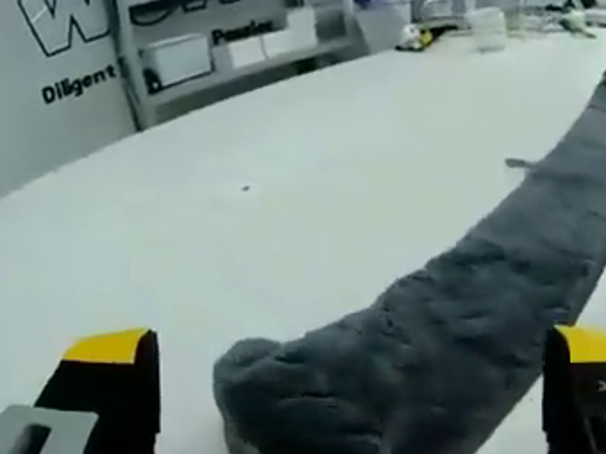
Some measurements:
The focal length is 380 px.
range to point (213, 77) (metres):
2.1
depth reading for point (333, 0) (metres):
2.8
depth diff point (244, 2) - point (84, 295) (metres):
2.2
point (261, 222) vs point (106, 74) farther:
point (106, 74)
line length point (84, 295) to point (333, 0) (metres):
3.3
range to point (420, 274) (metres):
0.2
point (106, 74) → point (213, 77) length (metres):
0.8
